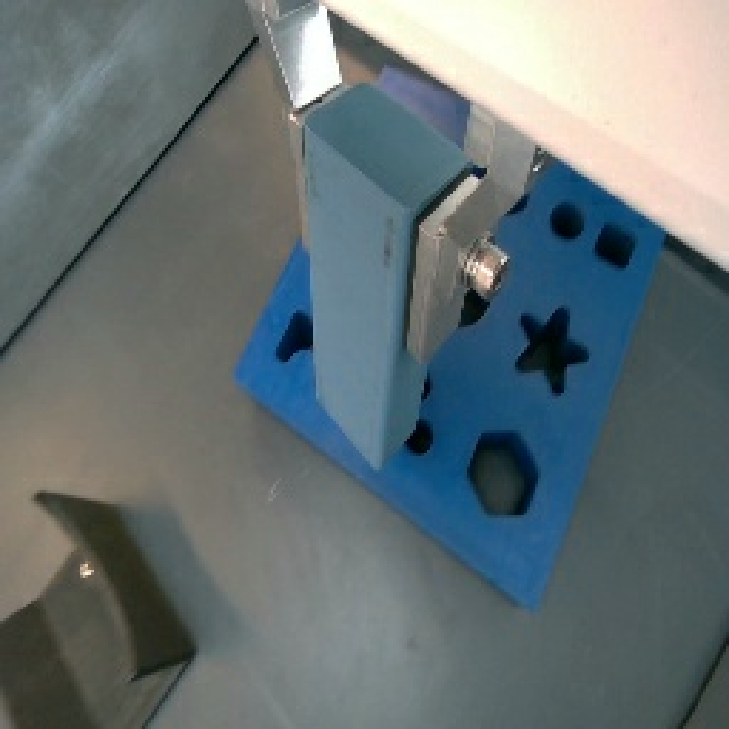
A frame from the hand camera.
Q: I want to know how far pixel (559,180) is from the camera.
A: 31.6 centimeters
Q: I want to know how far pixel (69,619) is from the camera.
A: 34.4 centimeters
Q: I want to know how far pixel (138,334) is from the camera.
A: 40.4 centimeters
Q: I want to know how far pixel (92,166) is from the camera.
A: 42.6 centimeters
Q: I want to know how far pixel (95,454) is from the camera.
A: 38.3 centimeters
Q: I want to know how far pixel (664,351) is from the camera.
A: 32.4 centimeters
